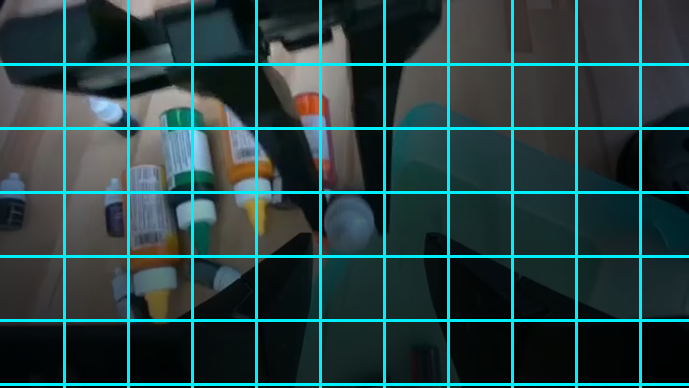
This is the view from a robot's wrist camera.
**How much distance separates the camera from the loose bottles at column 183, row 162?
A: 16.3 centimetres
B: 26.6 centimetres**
B

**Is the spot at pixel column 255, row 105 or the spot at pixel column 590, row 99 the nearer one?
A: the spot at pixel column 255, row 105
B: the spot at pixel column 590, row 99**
A

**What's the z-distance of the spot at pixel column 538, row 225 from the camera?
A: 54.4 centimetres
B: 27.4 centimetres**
B

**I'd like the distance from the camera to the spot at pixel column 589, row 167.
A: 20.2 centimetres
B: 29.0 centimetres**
B

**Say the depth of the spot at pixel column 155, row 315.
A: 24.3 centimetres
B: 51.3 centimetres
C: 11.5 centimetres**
A

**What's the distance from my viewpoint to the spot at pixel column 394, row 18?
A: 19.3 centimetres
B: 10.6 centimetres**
B

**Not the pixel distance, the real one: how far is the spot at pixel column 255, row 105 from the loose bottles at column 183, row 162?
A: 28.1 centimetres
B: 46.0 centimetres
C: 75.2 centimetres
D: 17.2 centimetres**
D

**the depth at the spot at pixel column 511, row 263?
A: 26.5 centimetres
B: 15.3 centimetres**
A

